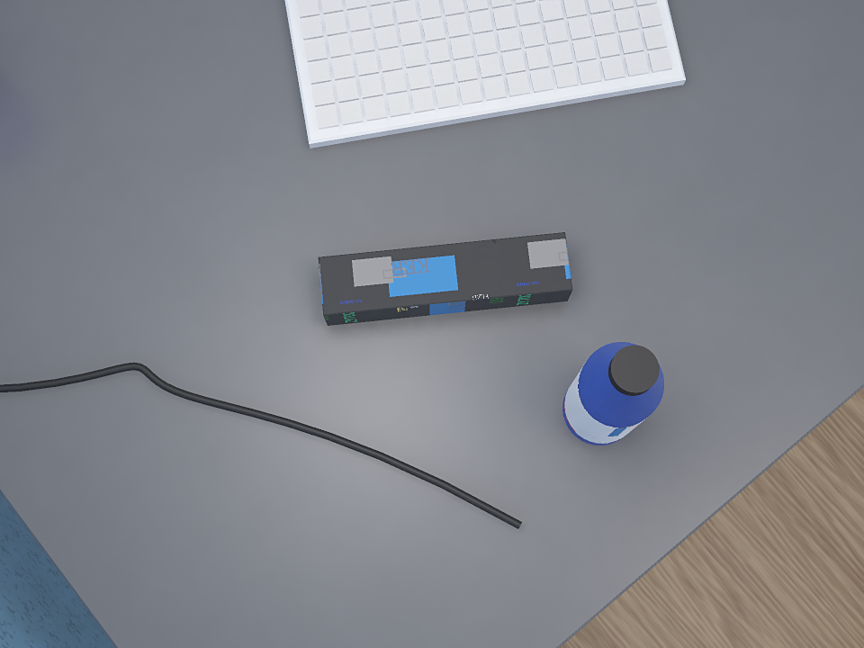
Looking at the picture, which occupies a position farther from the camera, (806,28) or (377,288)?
(806,28)

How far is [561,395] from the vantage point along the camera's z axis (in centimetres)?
95.8

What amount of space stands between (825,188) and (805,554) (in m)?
1.008

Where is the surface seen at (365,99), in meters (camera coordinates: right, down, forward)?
(-0.052, -0.176, 0.993)

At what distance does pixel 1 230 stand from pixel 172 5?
22.7 centimetres

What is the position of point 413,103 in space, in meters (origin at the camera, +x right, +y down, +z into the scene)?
(-0.014, -0.172, 0.989)

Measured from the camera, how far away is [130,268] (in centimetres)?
97.9

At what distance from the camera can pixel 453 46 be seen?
999 millimetres

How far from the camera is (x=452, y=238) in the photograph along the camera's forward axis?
3.228 ft

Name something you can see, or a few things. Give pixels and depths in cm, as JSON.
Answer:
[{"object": "keyboard", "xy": [470, 59], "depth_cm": 100.0}]

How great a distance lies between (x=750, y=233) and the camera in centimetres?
98.4

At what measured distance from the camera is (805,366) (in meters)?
0.962

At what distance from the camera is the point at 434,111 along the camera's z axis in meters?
0.991

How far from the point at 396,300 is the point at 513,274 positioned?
0.291 ft

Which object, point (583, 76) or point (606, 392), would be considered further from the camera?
point (583, 76)

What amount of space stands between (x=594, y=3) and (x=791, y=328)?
0.300 metres

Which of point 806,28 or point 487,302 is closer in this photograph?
point 487,302

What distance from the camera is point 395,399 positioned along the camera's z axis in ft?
3.142
